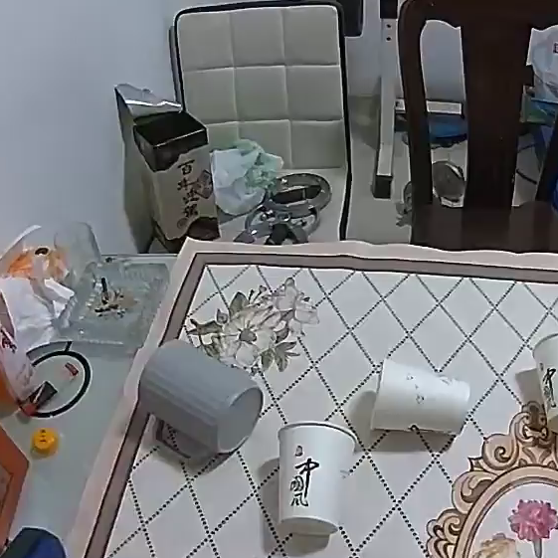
- If the image is turned a quarter turn counterclockwise, does the white paper cup @ x=316, y=454 end up lower or higher than the grey ribbed mug @ x=206, y=400?
= higher
- Tap the white paper cup @ x=316, y=454 on its side farthest from the grey ribbed mug @ x=206, y=400. Does it scoot right or left as the camera sees it?
= left
